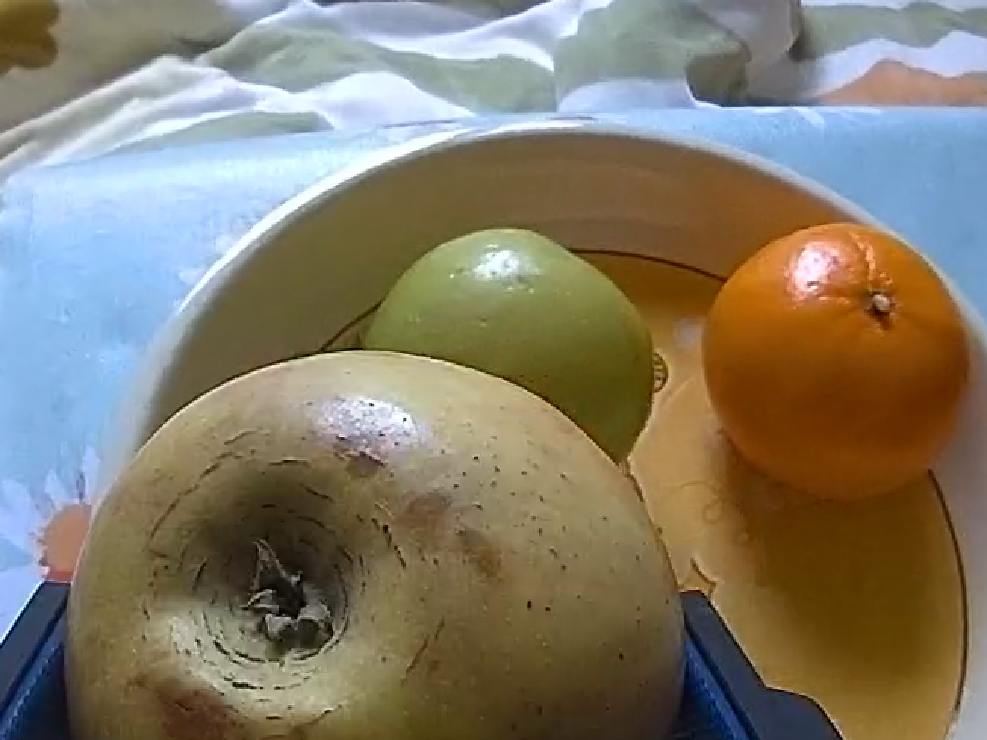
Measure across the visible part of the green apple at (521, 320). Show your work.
Actual size ≈ 4.9 cm
Edge pixels: (408, 270), (655, 381)
Size in pixels = √((655 − 408)² + (381 − 270)²) = 271 px
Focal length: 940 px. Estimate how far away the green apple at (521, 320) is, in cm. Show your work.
Depth = focal length × actual size / size in pixels = 940 × 4.9 / 271 = 17.0 cm
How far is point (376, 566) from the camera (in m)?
0.08
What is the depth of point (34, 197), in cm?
24.5
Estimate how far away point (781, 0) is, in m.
0.50
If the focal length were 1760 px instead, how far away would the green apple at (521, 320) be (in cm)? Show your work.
Depth = focal length × actual size / size in pixels = 1760 × 4.9 / 271 = 31.8 cm
